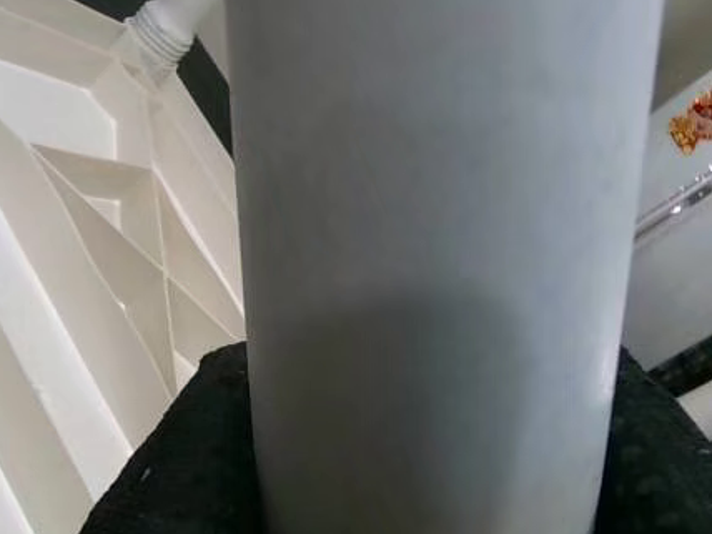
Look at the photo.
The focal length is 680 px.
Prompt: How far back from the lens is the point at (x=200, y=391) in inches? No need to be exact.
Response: around 3 inches

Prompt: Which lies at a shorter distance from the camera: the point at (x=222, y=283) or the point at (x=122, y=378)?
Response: the point at (x=122, y=378)

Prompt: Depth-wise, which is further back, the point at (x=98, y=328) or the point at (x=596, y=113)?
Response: the point at (x=98, y=328)

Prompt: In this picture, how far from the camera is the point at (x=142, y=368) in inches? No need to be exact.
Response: around 13 inches

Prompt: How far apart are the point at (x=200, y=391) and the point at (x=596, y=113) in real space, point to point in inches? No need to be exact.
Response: around 2 inches

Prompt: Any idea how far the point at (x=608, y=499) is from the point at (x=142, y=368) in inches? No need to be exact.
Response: around 11 inches

